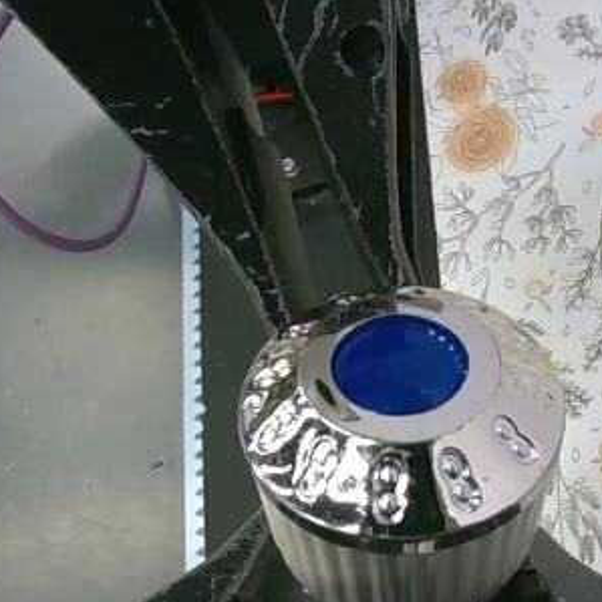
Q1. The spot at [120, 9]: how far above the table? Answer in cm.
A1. 28.6 centimeters.

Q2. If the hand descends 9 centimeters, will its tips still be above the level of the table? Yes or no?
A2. Yes.

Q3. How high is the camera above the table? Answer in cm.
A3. 35.4 centimeters.

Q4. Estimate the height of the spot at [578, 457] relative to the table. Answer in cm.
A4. 0.0 centimeters.

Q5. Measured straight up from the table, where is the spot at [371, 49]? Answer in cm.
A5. 26.2 centimeters.

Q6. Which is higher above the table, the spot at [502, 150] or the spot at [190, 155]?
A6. The spot at [190, 155].

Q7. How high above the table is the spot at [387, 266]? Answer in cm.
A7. 22.5 centimeters.

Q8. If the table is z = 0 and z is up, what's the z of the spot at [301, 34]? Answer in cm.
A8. 27.0 centimeters.

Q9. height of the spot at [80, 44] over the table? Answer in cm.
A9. 28.5 centimeters.

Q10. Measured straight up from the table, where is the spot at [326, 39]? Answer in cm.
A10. 26.7 centimeters.

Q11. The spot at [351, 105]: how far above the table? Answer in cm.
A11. 25.6 centimeters.

